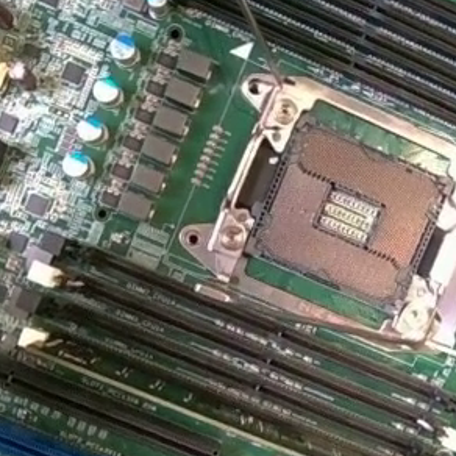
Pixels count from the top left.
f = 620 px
Query: Ignore everything else; how wide is the chip socket seen at (347,214)? Round it.
Result: roughly 2 in
Query: depth of the motherboard seen at (171,269)
Round it.
Result: Roughly 9 in from the viewpoint.
Query: depth of the chip socket seen at (347,214)
Round it.
Result: Approximately 9 in.
